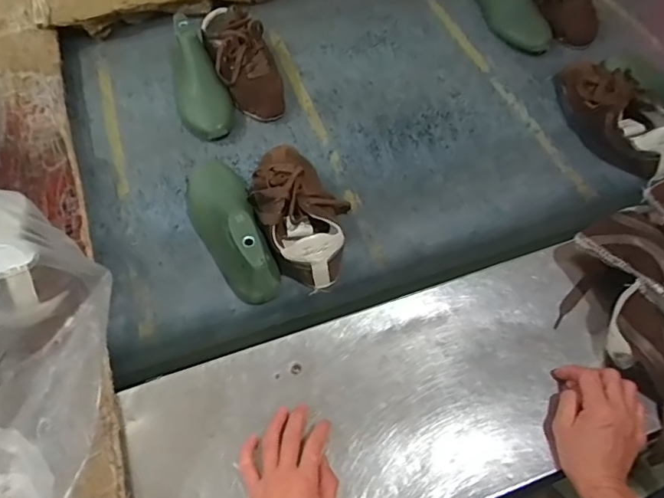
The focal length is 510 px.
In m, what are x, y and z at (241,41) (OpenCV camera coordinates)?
(-0.150, -0.344, 0.840)

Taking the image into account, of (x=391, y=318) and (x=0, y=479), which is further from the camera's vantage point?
(x=391, y=318)

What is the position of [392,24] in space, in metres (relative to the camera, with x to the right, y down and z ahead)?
(0.110, -0.408, 0.920)

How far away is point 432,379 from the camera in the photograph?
576 mm

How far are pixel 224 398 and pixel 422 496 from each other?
0.766 feet

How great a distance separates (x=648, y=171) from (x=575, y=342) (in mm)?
319

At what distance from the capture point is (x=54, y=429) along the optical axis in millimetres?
525

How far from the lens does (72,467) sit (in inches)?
20.72

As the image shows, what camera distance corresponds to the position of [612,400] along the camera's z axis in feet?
1.659

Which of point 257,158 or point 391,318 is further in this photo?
point 257,158

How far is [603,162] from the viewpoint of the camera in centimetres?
75.4

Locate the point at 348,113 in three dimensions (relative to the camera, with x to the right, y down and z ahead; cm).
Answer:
(2.6, -22.2, 82.7)

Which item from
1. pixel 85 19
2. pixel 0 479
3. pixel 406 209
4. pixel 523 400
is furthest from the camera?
pixel 85 19

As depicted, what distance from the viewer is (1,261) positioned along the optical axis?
454 millimetres

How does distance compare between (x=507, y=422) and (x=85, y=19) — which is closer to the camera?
(x=507, y=422)

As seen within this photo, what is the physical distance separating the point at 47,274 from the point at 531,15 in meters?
0.818

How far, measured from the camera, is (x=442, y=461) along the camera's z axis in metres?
0.529

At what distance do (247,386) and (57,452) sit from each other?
0.667 ft

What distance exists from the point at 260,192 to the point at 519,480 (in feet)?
1.471

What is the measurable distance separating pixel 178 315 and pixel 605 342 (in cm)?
51.3

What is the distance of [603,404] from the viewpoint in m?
0.500

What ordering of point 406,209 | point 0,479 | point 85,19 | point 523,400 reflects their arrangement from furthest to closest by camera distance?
point 85,19 > point 406,209 > point 523,400 > point 0,479

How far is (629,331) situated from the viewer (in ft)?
1.734
